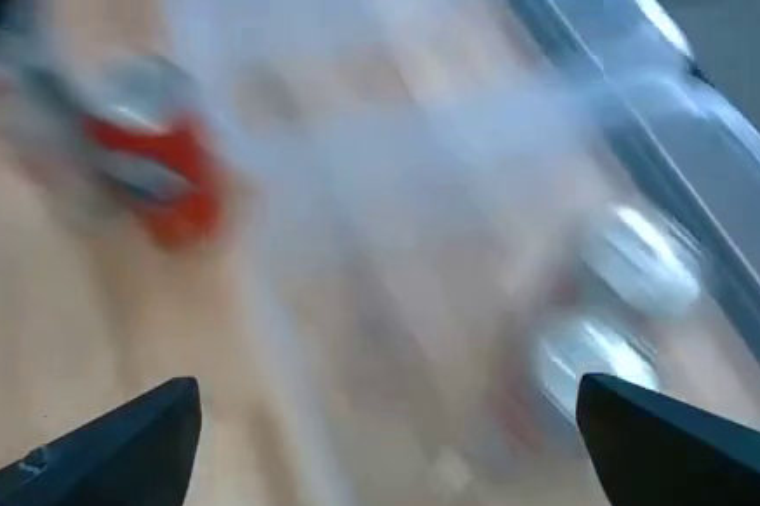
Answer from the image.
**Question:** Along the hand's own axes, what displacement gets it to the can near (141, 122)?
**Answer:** Go 4.6 inches to the left, 1.8 inches up and 8.3 inches forward.

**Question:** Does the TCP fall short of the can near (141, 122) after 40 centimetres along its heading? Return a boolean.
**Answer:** False

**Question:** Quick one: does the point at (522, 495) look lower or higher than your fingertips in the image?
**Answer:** The point at (522, 495) is lower in the image.

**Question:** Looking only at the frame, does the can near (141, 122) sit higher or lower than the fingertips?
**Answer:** In the frame, the can near (141, 122) appears higher than the fingertips.

